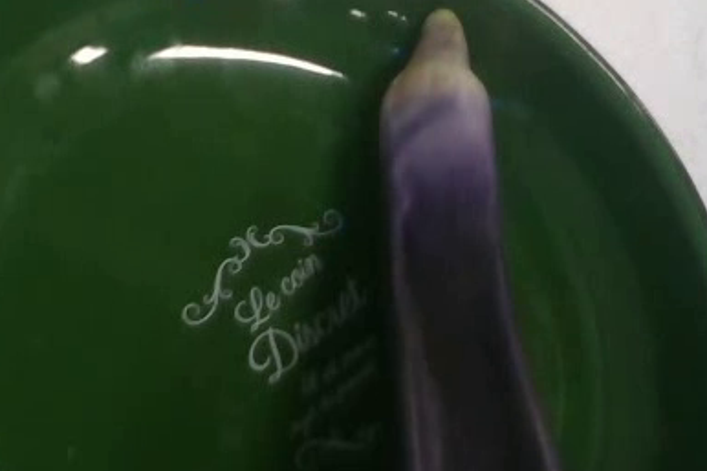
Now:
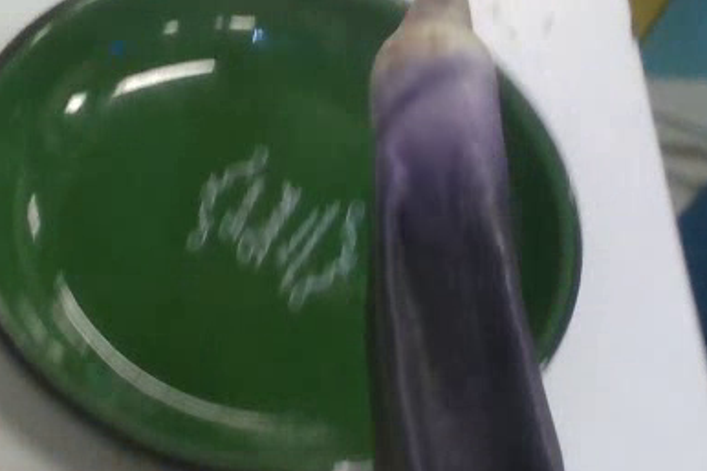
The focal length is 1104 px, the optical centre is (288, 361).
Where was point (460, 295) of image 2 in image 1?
moved
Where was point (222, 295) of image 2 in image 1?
[204, 412]
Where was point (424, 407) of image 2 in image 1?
moved
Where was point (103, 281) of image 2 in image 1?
[35, 328]
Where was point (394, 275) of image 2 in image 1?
moved
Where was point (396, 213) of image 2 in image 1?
moved
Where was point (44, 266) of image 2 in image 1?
out of view
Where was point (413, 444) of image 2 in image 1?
moved
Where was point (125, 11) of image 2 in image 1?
out of view
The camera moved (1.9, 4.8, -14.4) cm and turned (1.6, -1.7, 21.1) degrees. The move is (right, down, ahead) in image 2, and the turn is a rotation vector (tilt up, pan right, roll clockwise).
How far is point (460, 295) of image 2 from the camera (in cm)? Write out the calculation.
Same point in image 1: it moved, so can't triangulate
Estimated depth ≈ 18.1 cm
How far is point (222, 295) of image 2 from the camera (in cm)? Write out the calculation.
Same point in image 1: (204, 412)
Lens distortion: small
With the camera's turn undone = (204, 412) rotated by (-1.6, 1.7, -21.1) degrees = (266, 463)
Disparity in y = 463 - 295 = 168 px
Pixels from centre = 463 - 361 = 102 px
Depth = (focal length · move down - pixels from centre · move ahead) / disparity = (1104 · 4.8 - 102 · (-14.4)) / 168 = (5299.2 - (-1468.8)) / 168 = 6768 / 168 = 40.3 cm
